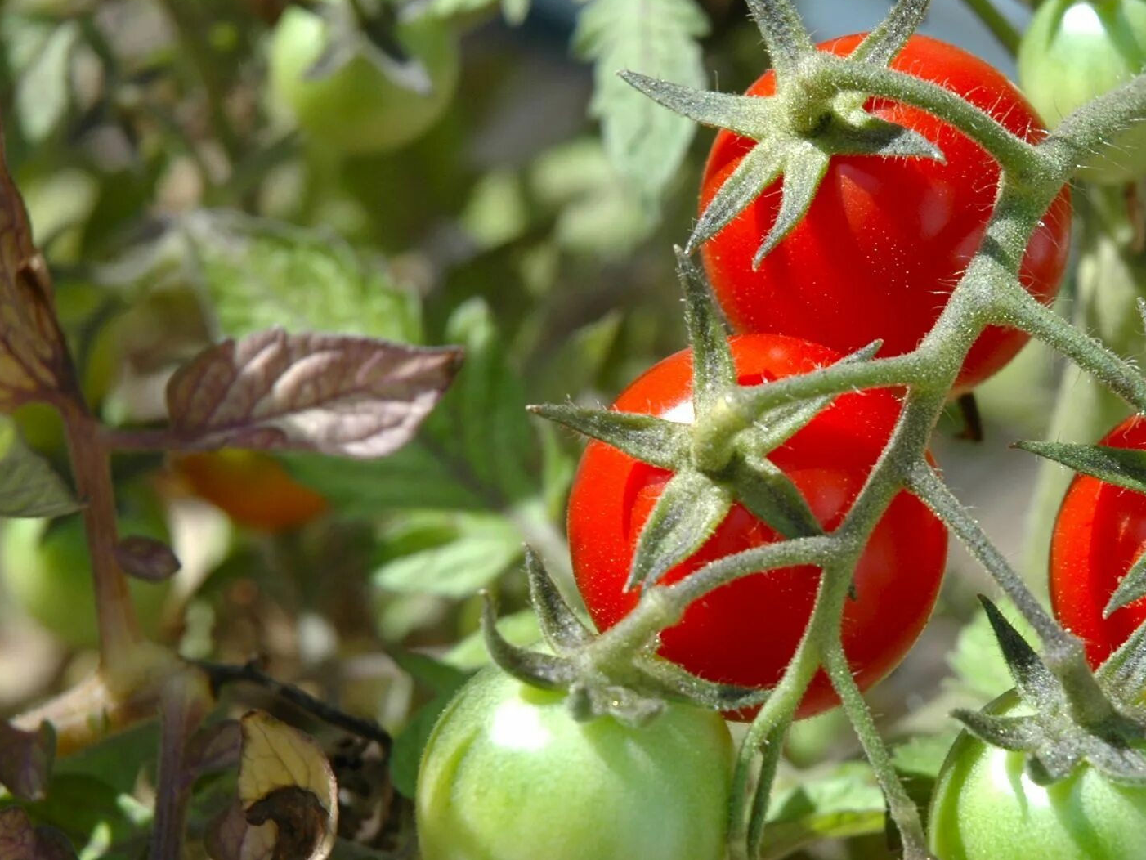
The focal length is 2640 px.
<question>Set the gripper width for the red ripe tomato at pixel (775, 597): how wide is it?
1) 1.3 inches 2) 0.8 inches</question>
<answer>1</answer>
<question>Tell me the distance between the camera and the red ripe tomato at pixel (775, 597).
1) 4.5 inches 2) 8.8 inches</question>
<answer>2</answer>
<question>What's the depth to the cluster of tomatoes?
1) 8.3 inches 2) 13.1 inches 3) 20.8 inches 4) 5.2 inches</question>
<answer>1</answer>
